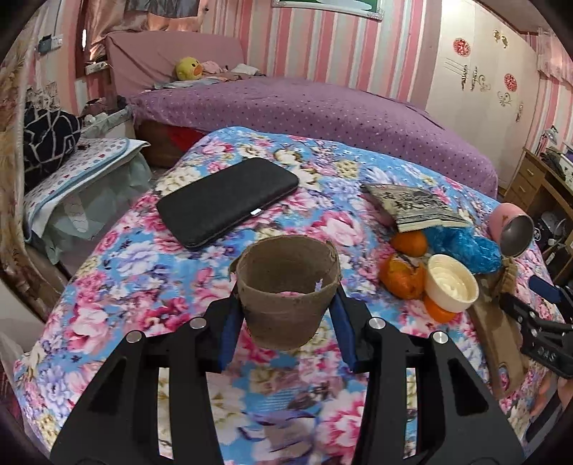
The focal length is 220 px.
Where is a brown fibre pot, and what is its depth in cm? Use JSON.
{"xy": [287, 283], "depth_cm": 12.4}
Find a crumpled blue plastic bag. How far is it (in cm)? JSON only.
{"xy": [466, 247], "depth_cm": 16.4}
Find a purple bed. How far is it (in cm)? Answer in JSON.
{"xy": [304, 107], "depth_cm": 81.5}
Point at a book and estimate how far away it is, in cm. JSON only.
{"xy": [419, 207], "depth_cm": 19.4}
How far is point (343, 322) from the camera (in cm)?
7.8
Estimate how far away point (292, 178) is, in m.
0.26
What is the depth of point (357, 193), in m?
0.27
